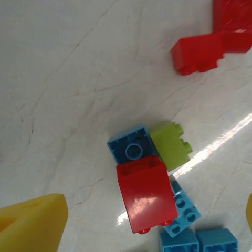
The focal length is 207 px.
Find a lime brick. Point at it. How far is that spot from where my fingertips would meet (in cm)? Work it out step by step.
Where the fingertips would meet: pixel (156, 204), depth ≈ 9.3 cm
Lime brick: pixel (170, 144), depth ≈ 15.3 cm
Forward = object depth − fingertip depth = 15.3 − 9.3 = 6.0 cm
Right of the fingertips ≈ 1.1 cm
Down from the fingertips ≈ -2.2 cm
Total distance = √(forward² + right² + down²) = √(6.0² + 1.1² + (-2.2)²) = 6.5 cm
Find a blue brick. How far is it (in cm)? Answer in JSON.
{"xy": [130, 148], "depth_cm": 16.0}
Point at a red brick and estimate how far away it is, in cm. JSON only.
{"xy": [146, 194], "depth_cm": 13.1}
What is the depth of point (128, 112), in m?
0.178
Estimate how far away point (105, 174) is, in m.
0.180
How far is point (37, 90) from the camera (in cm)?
16.6
